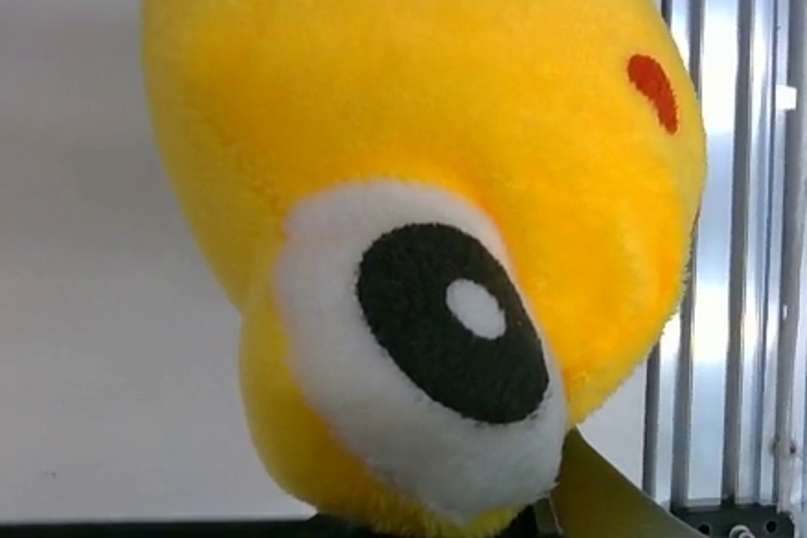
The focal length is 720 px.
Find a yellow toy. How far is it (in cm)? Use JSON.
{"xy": [428, 122], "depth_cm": 8.6}
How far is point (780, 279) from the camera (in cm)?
38.9
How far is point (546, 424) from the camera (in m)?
0.075
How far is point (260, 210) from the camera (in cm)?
8.7
